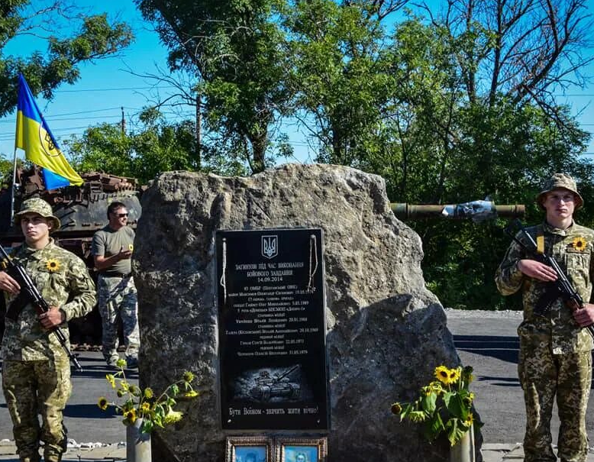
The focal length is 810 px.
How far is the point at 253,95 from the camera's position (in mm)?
20192

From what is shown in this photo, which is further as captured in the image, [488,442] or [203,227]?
[488,442]

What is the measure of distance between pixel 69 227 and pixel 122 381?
8.87 metres

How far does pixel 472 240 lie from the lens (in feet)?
69.0

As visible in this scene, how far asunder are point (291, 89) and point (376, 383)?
15.8 meters

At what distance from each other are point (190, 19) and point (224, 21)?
116 cm

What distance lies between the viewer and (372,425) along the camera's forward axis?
509 cm

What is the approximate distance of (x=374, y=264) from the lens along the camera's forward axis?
529cm

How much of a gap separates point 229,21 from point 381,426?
18.5m

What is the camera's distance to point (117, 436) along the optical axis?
6711mm

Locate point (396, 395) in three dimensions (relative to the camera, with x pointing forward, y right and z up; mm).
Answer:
(5103, 632, -1041)

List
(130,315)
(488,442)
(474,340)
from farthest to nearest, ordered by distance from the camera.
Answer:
1. (474,340)
2. (130,315)
3. (488,442)

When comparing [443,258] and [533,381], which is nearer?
[533,381]

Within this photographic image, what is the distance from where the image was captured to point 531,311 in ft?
16.7

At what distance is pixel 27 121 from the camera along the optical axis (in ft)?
34.7

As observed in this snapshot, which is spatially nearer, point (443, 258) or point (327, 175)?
point (327, 175)

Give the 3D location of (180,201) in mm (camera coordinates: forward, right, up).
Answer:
(5359, -775, 193)

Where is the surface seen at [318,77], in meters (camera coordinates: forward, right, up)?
(19.82, 0.53, 3.76)

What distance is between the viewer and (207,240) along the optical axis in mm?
5299

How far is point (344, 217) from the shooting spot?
5337 millimetres

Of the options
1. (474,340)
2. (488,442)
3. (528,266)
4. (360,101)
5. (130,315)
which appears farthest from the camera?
(360,101)

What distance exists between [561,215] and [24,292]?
3.52m

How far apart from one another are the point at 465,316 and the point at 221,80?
28.3ft
